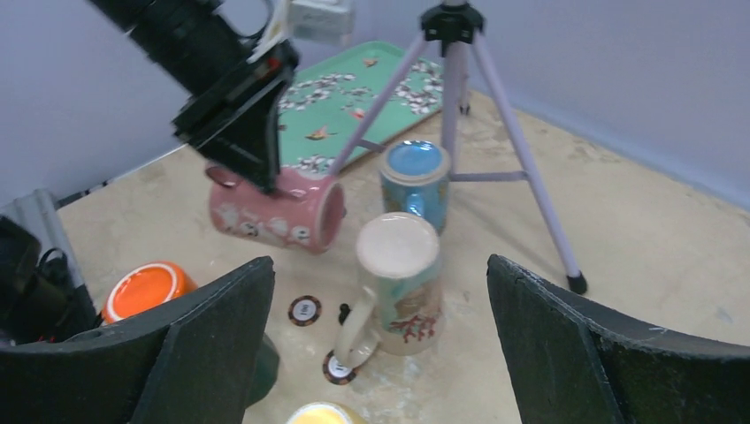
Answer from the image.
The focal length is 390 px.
The side of the image the orange mug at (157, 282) must move toward to reach the poker chip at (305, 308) is the right.
The poker chip is the target; the vertical direction the flowered green tray at (329, 97) needs to travel in the image is down.
Since the flowered green tray at (329, 97) won't move, the orange mug must go to the right in the image to meet it.
Vertical direction in the photo, the orange mug to the flowered green tray at (329, 97): up.
Against the flowered green tray at (329, 97), in depth from the camera, the orange mug is closer.
the poker chip is the destination; in depth from the camera, the flowered green tray at (329, 97) goes closer
